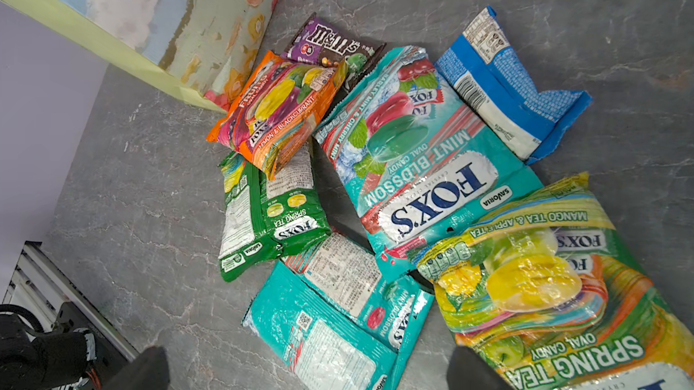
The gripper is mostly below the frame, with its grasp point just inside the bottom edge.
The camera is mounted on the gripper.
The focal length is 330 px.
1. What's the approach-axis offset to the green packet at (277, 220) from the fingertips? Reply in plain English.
19.6 cm from the fingertips.
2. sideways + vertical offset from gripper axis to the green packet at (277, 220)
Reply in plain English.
The gripper should go 2.7 cm to the left and 8.2 cm down.
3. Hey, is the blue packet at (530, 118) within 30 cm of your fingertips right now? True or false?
True
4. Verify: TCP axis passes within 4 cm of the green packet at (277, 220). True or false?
False
